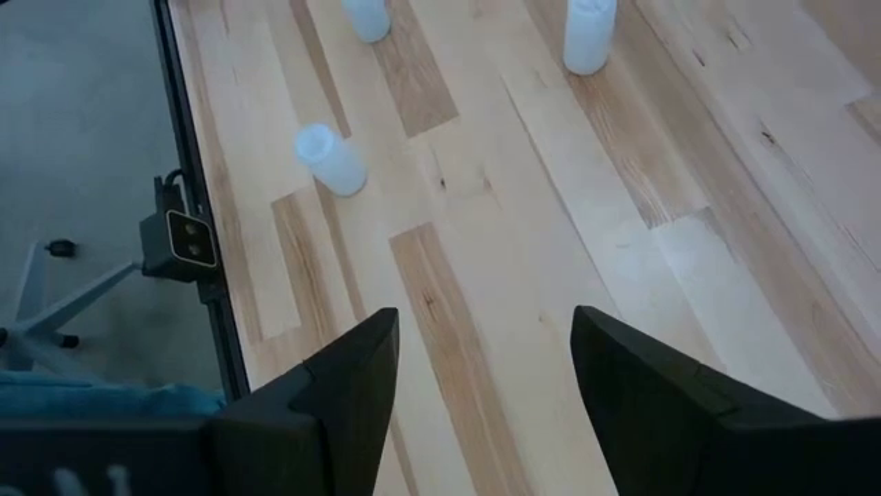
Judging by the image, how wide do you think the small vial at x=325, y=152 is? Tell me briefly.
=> About 3.3 cm across.
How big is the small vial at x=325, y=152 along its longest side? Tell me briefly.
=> Roughly 6.4 cm at its longest.
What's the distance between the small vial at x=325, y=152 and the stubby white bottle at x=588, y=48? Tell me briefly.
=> approx 20.4 cm
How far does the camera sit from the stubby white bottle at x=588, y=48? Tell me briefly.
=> I'd estimate 32.2 cm.
